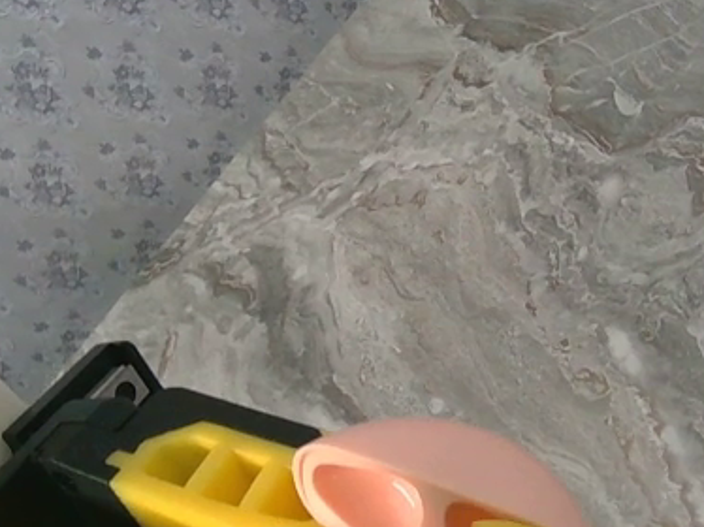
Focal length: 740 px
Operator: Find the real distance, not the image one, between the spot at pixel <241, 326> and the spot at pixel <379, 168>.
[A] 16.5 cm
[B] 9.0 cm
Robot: A
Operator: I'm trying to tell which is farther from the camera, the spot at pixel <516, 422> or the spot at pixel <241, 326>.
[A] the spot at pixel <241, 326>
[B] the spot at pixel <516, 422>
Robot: A
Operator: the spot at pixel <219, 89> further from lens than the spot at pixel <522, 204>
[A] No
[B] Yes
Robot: B
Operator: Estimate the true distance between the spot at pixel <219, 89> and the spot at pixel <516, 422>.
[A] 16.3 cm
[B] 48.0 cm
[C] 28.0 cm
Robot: B
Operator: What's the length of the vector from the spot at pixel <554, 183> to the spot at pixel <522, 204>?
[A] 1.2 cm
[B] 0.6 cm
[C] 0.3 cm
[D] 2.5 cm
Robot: D
